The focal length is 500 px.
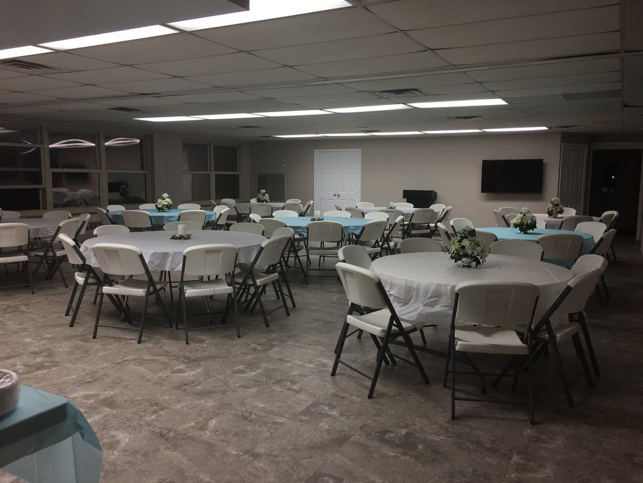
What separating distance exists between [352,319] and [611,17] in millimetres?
2500

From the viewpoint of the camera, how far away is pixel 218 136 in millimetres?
13227

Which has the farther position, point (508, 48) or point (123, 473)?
point (508, 48)

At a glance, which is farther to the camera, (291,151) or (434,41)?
(291,151)

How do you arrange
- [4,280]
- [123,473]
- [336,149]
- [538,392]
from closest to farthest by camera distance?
1. [123,473]
2. [538,392]
3. [4,280]
4. [336,149]

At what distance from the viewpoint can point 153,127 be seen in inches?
424

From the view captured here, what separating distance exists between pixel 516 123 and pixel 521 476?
26.4ft

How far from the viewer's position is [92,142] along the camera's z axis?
10.7 m

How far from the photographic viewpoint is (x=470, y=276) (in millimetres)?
3494

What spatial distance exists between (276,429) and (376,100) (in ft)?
15.4

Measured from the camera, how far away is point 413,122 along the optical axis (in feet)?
29.4

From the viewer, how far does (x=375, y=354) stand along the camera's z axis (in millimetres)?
4051

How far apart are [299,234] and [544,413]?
14.9ft

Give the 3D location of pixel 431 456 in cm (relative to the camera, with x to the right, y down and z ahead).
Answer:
(57, 111, 258)

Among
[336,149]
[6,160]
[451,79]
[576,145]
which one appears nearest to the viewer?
[451,79]

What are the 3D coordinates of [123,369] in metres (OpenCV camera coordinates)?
(-1.47, 0.95, 3.71)

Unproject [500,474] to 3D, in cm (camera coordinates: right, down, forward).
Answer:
(87, 113, 243)

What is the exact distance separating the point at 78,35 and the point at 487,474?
3.08 meters

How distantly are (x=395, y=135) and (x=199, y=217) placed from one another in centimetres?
605

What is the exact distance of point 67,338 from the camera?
437 cm

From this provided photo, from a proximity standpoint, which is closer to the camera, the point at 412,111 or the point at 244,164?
the point at 412,111

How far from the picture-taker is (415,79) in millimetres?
5000

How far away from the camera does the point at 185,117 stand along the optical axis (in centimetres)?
884
